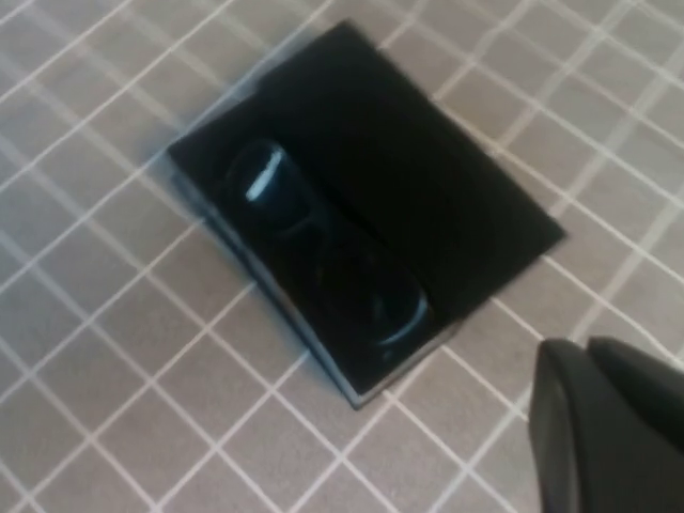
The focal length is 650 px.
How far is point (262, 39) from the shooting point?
0.410 metres

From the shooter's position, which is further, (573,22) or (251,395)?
(573,22)

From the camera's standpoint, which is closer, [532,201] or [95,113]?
[532,201]

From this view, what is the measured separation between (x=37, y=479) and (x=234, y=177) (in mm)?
176

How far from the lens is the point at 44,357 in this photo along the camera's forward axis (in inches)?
13.26

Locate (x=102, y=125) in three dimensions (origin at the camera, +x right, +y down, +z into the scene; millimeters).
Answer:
(-141, -86, 387)

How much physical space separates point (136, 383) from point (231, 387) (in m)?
0.049

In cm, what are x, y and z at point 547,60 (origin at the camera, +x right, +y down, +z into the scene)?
(12.9, -13.1, 40.6)

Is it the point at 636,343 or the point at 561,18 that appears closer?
the point at 636,343

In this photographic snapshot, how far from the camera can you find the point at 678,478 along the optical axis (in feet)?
0.243

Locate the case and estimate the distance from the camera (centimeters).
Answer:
(434, 176), 33.2 centimeters

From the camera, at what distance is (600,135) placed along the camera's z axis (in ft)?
1.265

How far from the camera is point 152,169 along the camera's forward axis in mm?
375

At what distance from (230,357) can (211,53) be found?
0.195m

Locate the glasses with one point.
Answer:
[326,255]

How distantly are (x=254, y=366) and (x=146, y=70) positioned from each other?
19.9cm

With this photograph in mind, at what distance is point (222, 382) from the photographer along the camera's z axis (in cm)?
33.3

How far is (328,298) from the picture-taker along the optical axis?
31.2 centimetres

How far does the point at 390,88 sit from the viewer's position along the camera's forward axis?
354 mm
